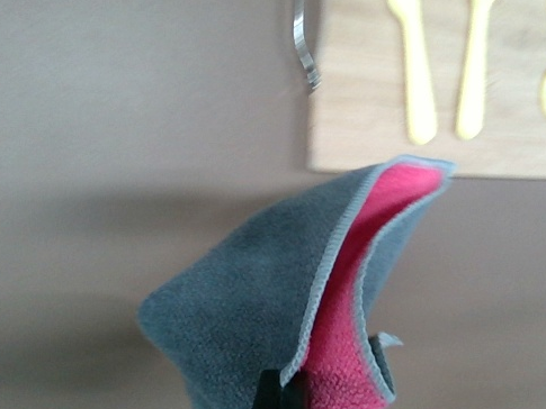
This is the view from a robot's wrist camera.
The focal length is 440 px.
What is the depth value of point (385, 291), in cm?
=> 38.1 centimetres
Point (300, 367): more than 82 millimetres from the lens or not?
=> Yes
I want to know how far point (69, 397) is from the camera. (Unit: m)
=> 0.326 metres
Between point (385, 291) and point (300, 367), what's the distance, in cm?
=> 24.7 centimetres
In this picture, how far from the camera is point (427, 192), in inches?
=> 7.1 inches
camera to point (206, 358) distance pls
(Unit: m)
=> 0.168 metres
